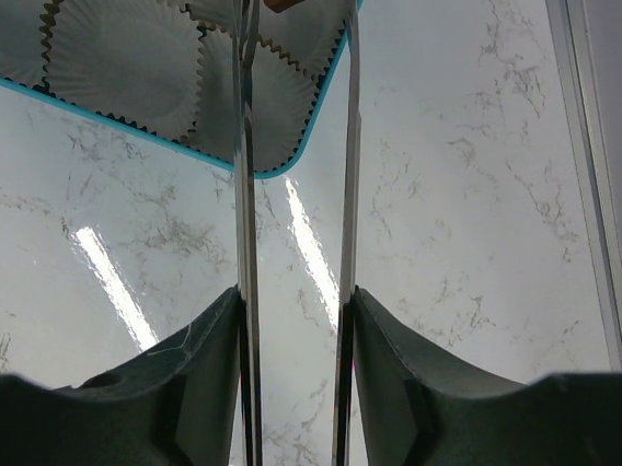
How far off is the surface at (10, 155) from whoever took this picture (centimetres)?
22.8 centimetres, roughly.

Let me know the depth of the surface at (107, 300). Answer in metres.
I'd estimate 0.257 metres.

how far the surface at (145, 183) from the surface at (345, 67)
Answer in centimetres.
They're about 13.3 centimetres apart.

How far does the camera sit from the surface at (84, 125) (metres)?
That's 0.230 metres.

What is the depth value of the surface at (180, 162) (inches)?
I'd say 9.6 inches.

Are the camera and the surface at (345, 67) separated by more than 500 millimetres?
no

